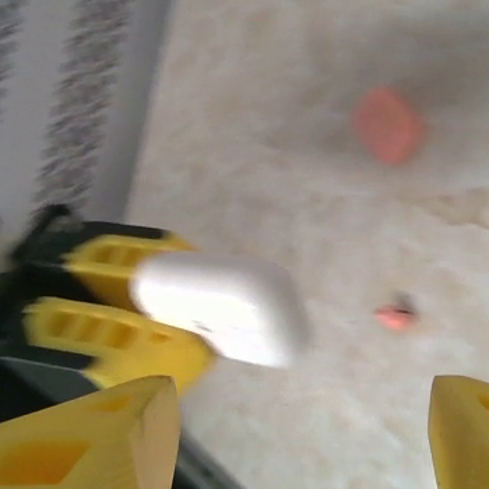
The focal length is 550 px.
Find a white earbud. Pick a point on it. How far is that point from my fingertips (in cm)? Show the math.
Where the fingertips would meet: at (304, 402), depth ≈ 9.3 cm
White earbud: at (239, 301), depth ≈ 16.5 cm
Forward = object depth - fingertip depth = 16.5 - 9.3 = 7.2 cm
Right of the fingertips ≈ -1.9 cm
Down from the fingertips ≈ -0.3 cm
Total distance = sqrt(forward^2 + right^2 + down^2) = sqrt(7.2^2 + (-1.9)^2 + (-0.3)^2) = 7.5 cm
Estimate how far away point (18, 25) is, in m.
0.696
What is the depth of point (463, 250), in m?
0.358
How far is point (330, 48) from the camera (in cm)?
49.0
